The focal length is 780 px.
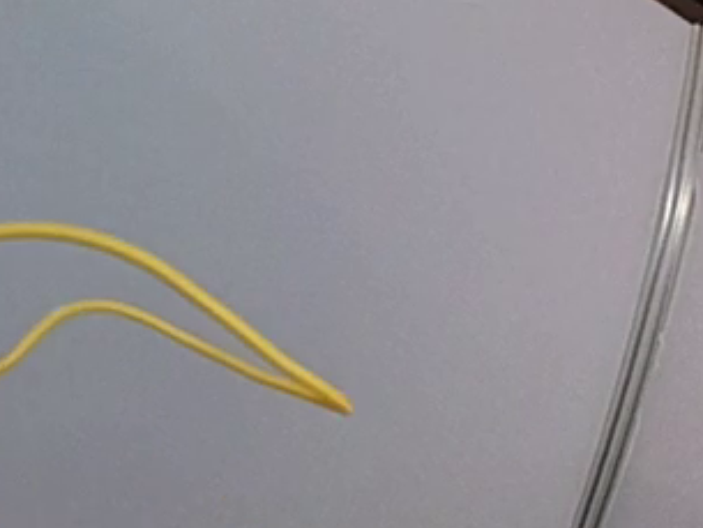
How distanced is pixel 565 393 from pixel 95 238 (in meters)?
0.633

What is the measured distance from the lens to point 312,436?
78.2 centimetres

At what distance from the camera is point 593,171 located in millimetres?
926

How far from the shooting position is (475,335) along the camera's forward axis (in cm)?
87.2

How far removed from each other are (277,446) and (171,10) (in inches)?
16.89

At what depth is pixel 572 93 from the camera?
34.84 inches

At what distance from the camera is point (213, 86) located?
25.84 inches

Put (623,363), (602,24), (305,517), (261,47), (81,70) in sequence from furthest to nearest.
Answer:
(623,363) → (602,24) → (305,517) → (261,47) → (81,70)

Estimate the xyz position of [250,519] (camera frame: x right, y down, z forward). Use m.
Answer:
(-0.100, 0.262, 0.761)

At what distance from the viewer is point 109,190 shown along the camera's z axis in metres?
0.627

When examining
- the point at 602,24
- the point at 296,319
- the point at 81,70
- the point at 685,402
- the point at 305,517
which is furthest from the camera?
the point at 685,402

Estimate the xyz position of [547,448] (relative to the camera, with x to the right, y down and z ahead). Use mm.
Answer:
(258, 241, 979)

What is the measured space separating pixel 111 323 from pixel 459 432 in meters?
0.435

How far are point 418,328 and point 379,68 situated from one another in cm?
27.6

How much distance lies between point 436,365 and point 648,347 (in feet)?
1.166

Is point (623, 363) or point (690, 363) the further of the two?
point (623, 363)

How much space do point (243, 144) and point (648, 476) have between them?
710mm

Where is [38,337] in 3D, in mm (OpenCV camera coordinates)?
(-261, 64, 612)

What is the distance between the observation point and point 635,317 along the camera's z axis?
1.024 meters

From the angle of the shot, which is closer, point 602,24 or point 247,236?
point 247,236

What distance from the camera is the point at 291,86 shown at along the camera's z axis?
0.696 metres

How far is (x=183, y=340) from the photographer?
67.2 centimetres

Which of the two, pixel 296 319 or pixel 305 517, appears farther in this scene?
pixel 305 517
